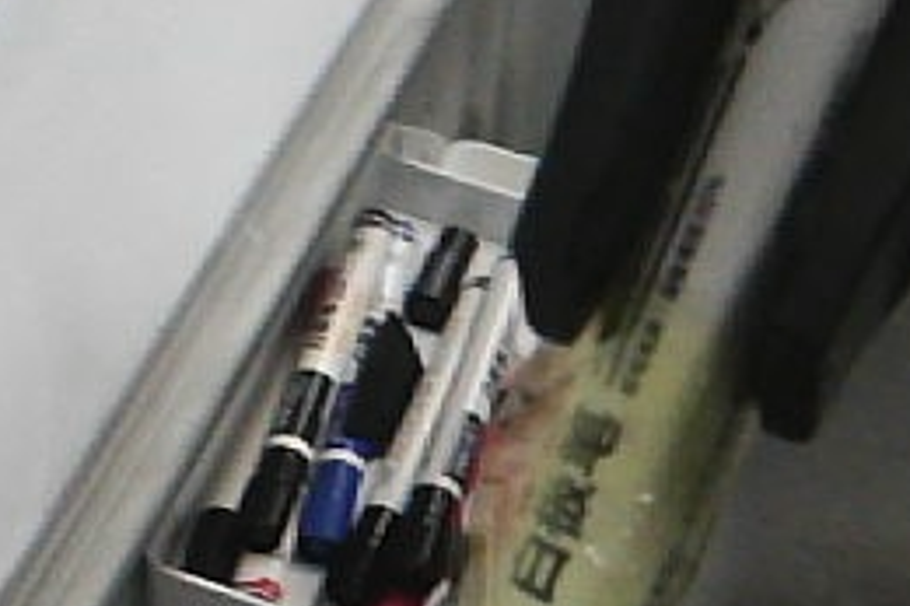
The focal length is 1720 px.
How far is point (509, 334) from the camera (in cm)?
54.5
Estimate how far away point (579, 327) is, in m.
0.158
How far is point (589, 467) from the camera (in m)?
0.161
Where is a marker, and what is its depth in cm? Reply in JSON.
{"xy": [621, 436], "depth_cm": 15.9}
